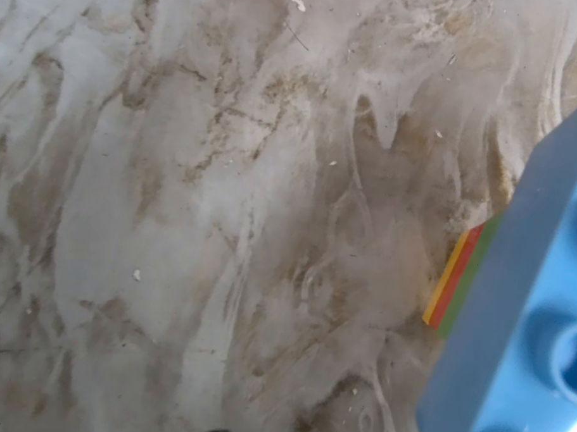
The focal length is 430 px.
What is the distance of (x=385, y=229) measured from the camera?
150 millimetres

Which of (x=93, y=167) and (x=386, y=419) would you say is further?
(x=93, y=167)

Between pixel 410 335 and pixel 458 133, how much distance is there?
7.1 cm

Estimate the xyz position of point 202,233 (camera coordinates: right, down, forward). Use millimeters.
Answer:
(-27, 6, 164)

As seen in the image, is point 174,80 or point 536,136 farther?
point 174,80

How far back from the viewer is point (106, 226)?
0.171 m

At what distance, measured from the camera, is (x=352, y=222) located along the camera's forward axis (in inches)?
6.00

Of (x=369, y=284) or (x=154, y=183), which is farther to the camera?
(x=154, y=183)

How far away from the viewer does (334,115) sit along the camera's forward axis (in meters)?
0.159

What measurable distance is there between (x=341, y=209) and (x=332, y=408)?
0.064m

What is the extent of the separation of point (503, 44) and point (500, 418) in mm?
142

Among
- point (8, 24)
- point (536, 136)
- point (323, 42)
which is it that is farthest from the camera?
point (8, 24)

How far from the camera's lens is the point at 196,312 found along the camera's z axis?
0.161 metres

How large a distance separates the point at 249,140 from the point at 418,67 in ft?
0.223

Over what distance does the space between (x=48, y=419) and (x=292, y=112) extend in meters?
0.124

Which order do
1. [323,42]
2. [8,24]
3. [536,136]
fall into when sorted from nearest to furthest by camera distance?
[536,136] → [323,42] → [8,24]

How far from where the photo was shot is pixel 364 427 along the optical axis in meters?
0.143

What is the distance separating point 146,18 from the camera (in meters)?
0.179

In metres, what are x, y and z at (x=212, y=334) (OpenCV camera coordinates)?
(-0.023, 0.038, 0.159)

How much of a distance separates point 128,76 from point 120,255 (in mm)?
61

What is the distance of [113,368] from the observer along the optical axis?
0.540 ft

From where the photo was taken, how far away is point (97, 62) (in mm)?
180

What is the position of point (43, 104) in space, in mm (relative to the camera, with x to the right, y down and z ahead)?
(-83, -38, 182)
